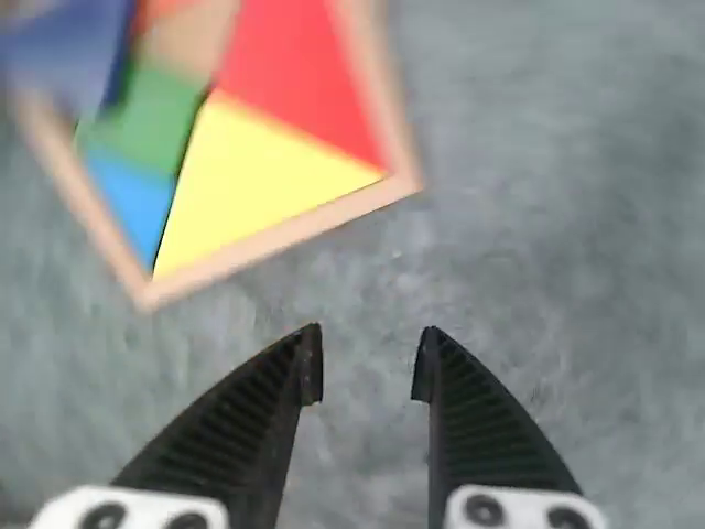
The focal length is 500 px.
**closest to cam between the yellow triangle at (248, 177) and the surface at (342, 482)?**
The closer one is the yellow triangle at (248, 177).

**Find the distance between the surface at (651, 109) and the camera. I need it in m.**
It's roughly 0.210 m from the lens.

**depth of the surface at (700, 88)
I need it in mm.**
Its depth is about 207 mm.

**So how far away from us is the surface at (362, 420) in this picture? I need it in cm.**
The surface at (362, 420) sits about 24.7 cm away.

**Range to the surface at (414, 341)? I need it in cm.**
Around 23.5 cm.

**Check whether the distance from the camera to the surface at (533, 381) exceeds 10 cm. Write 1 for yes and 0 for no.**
1

